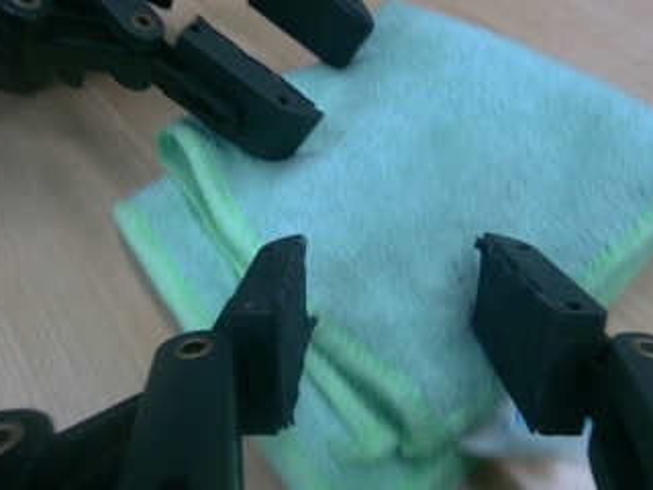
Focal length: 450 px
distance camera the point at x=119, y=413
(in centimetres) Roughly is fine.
About 6 centimetres.
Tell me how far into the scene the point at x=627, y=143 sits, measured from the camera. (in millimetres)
It's roughly 108 millimetres from the lens.
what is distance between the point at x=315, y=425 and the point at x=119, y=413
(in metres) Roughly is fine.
Approximately 0.04 metres.
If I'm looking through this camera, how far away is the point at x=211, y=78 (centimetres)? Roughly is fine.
The depth is 12 centimetres.
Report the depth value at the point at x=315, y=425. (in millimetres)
It's about 87 millimetres away.
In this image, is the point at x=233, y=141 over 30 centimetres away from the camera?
No.
